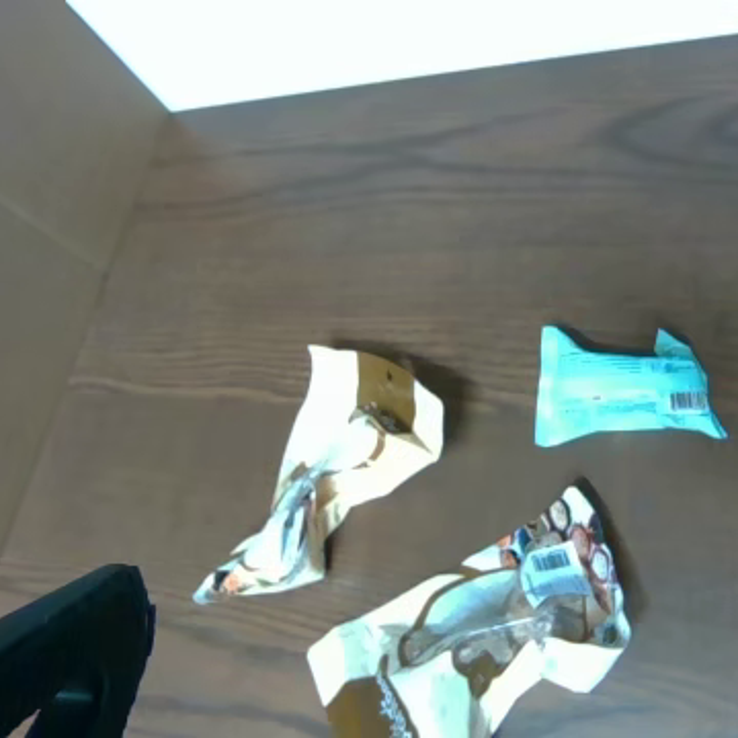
- Tell me which way, left or right, the TCP should go for the teal packet @ (607,392).
(a) left
(b) right
- (b)
- To get my fingers lined up with the wrapper @ (365,433), which way and how far do I move sideways?
(a) left 0.070 m
(b) right 0.070 m
- (a)
- Right or left: which way to slide the gripper toward the barcode @ (685,400)?
(a) right
(b) left
- (a)
- Would the hand remain short of the wrapper @ (365,433) following a 0.7 m forward move along its axis?
(a) Yes
(b) No
- (b)
- Along the line the hand is pointing, how far ahead of the fingertips does the teal packet @ (607,392) lie?
(a) 0.188 m
(b) 0.320 m
- (b)
- how far till the fingertips are even with the barcode @ (685,400)
(a) 2.493 m
(b) 0.614 m
(c) 0.304 m
(d) 1.237 m
- (c)
